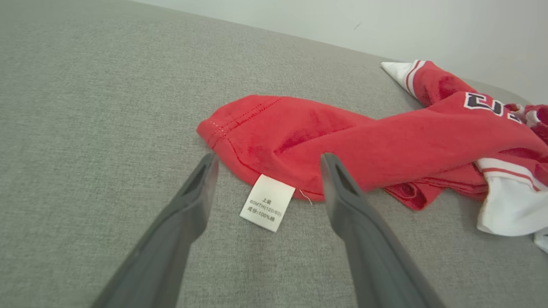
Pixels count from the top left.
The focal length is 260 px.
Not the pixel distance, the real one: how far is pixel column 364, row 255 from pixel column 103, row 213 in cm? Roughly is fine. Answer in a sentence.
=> It's about 13cm.
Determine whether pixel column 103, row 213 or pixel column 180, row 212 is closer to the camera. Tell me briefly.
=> Pixel column 180, row 212, I think.
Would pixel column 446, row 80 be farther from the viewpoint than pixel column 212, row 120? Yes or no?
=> Yes
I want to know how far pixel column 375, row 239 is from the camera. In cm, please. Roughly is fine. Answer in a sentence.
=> I'd say 7cm.
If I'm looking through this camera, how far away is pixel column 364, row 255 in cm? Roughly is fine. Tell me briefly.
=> Roughly 7cm from the viewpoint.
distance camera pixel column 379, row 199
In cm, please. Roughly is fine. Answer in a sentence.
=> It's 19cm away.
